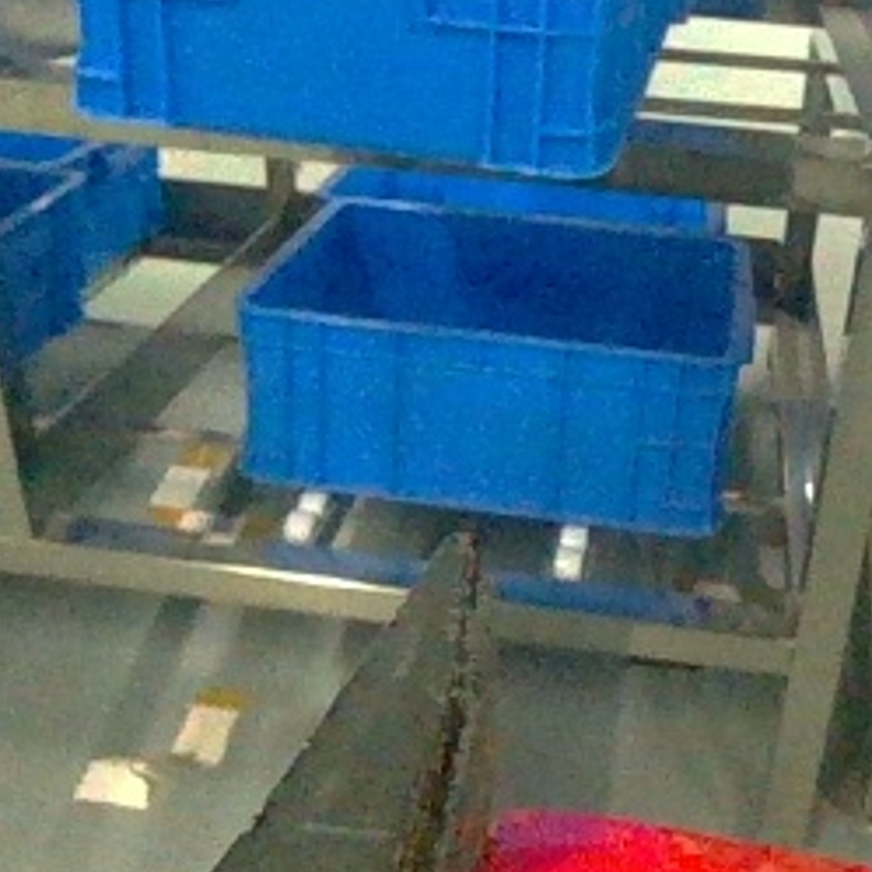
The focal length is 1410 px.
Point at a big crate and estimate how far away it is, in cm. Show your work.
Position in the image: (450, 358)
Endpoints: (243, 338), (734, 390)
Apparent size = sqrt((734 - 243)^2 + (390 - 338)^2) = 494 px
Actual size: about 40.7 cm
Depth = focal length * actual size / apparent size = 1410 * 40.7 / 494 = 116.2 cm
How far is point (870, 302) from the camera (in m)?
0.900
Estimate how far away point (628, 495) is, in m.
1.185
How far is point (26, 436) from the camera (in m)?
1.128
